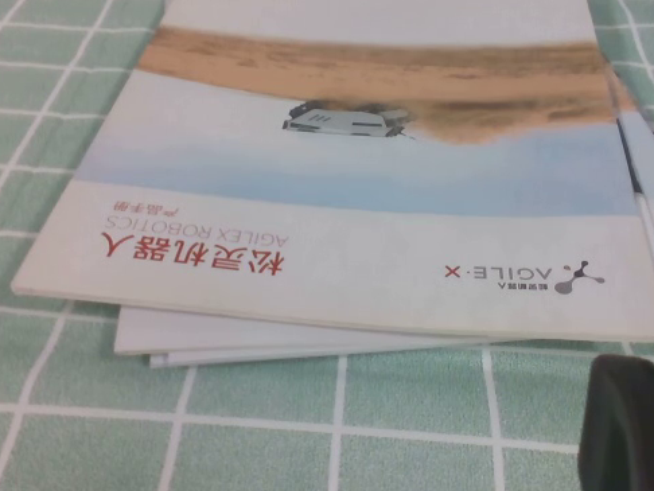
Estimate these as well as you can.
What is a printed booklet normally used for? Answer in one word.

Reading

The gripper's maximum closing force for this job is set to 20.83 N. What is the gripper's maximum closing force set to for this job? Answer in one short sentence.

The maximum closing force is set to 20.83 N.

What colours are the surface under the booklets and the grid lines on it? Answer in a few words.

Pale green with white lines

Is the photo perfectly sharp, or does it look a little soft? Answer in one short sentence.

The photo looks a little soft, with fine details slightly blurred.

Can you tell how far the surface at (551, 49) is from the camera? A rough figure will do. Tell me briefly.

Maybe 412 millimeters.

